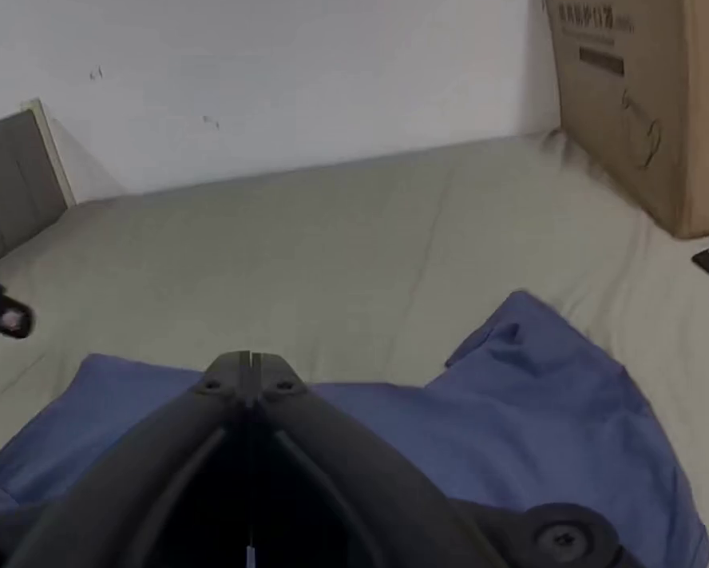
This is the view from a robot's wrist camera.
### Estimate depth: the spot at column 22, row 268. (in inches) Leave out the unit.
34.1

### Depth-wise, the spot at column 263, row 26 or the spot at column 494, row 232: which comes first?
spot at column 494, row 232

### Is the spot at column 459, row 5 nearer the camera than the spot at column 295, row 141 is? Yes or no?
Yes.

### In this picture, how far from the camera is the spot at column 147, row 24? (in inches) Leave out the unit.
38.8

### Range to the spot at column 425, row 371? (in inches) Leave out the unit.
19.0

